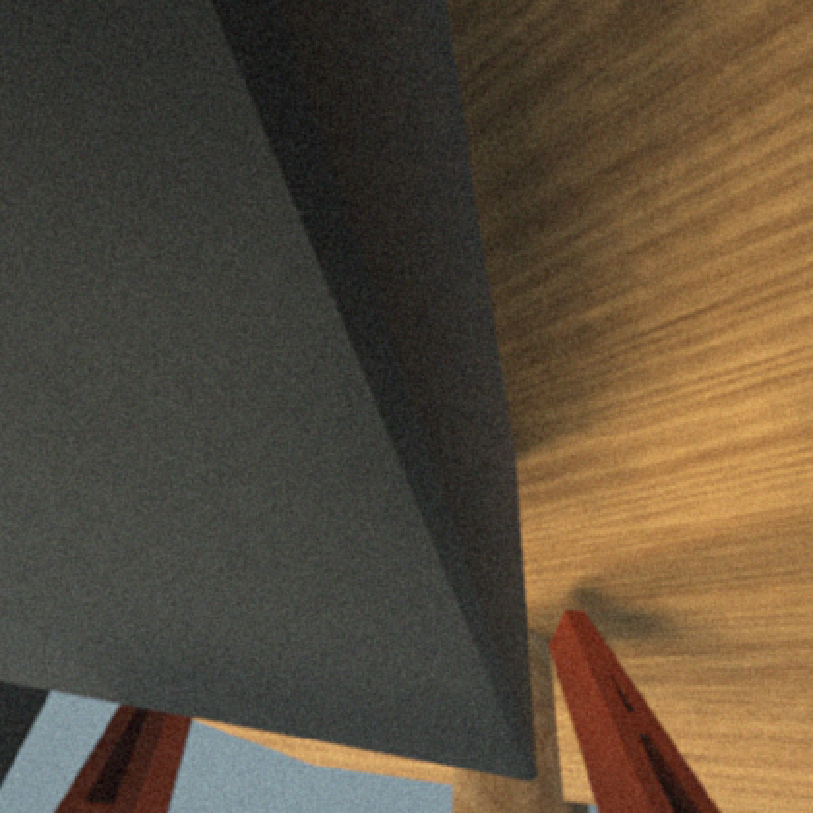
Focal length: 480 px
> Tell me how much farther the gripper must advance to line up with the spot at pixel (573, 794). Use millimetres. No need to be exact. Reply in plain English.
Around 70 mm to go.
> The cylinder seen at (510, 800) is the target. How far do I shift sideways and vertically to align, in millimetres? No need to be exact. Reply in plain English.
Shift it 30 mm to the right and 33 mm down.
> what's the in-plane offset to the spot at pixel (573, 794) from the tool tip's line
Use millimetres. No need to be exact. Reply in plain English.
About 143 mm to the right and 295 mm down.
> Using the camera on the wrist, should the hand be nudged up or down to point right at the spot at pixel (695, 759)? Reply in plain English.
Go down.
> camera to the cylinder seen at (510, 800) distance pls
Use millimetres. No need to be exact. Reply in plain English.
Around 111 mm.
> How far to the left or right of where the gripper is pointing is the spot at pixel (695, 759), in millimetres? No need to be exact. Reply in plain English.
Approximately 138 mm to the right.
